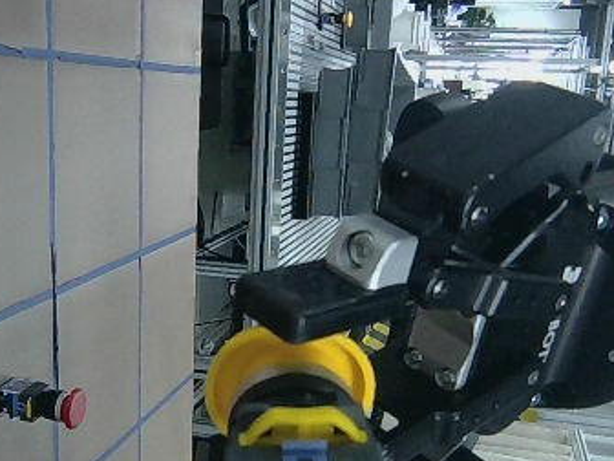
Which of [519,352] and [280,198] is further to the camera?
[280,198]

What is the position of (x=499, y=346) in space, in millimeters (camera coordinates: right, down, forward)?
(55, 34, 248)

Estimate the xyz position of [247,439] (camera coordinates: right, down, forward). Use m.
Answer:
(-0.011, 0.040, 0.158)

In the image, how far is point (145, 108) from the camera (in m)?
1.087

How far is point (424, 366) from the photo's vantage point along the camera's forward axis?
24.8 centimetres

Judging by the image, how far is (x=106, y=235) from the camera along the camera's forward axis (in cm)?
99.6

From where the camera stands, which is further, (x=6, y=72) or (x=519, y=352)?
(x=6, y=72)

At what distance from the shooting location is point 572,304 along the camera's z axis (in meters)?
0.266

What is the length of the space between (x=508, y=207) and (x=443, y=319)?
0.117 feet

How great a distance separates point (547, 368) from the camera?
26.9cm

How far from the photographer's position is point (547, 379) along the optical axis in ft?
0.888

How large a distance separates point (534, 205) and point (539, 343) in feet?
0.152

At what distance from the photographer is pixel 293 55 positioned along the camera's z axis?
6.348ft

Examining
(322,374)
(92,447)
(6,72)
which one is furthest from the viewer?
(92,447)

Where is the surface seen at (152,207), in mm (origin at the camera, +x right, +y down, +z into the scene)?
(-208, -31, 1140)

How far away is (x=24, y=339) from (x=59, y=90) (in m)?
0.254

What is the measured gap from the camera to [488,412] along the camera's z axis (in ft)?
0.810

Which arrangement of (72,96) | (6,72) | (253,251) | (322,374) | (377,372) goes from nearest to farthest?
(322,374) → (377,372) → (6,72) → (72,96) → (253,251)

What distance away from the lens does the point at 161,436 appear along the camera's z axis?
124.1 cm

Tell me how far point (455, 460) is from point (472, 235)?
9.2cm

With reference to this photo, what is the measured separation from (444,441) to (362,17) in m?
2.248

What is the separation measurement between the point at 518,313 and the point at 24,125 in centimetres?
65.8

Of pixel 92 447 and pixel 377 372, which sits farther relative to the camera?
pixel 92 447
